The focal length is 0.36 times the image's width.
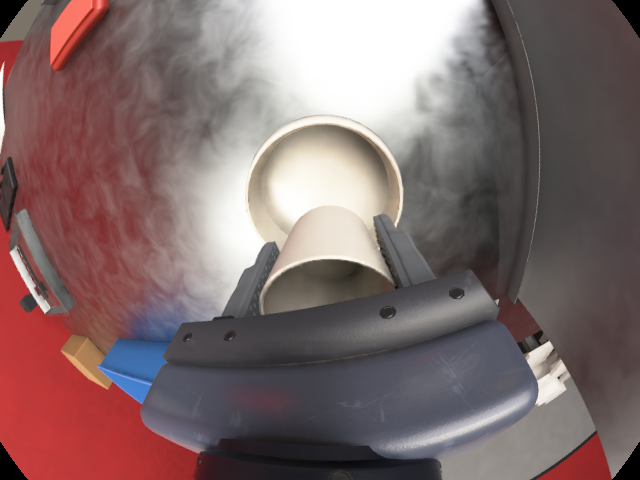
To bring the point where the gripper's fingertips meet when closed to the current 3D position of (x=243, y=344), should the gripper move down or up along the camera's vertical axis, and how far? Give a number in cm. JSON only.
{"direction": "down", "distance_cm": 3.1}

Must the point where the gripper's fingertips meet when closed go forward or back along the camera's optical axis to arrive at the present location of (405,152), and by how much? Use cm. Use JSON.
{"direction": "forward", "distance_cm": 7.0}

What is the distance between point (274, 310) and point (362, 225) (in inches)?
2.90

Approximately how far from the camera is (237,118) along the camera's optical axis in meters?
0.214

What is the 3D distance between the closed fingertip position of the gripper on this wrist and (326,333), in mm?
101

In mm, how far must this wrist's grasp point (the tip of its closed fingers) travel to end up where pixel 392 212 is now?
116

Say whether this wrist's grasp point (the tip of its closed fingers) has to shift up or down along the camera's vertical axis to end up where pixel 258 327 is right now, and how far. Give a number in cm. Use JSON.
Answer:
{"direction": "down", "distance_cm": 2.7}

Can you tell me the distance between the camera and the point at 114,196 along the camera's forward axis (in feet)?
0.845

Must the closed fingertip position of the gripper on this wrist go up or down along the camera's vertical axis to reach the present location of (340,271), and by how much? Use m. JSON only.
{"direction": "down", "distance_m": 0.024}

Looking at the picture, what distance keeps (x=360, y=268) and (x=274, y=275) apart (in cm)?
8.9

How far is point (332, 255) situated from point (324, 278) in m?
0.091

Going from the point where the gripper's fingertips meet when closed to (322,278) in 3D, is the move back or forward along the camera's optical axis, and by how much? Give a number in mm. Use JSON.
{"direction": "forward", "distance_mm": 21}

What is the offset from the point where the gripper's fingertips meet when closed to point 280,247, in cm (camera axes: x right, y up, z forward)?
(-5.0, -0.8, 10.3)

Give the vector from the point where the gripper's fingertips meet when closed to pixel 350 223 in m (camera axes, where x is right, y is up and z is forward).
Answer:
(0.013, 0.010, -0.027)

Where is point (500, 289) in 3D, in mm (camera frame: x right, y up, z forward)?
(327, -90, 316)

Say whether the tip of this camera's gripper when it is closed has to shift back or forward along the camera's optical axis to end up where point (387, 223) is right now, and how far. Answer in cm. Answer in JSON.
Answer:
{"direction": "back", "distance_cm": 2.6}

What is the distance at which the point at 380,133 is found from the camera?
0.218 meters

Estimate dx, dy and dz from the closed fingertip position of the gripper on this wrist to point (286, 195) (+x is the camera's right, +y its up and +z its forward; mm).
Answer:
(-42, 51, 97)

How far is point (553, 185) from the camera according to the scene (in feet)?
0.551

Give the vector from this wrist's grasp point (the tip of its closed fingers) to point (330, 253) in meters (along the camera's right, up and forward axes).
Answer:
(0.000, -0.005, -0.064)
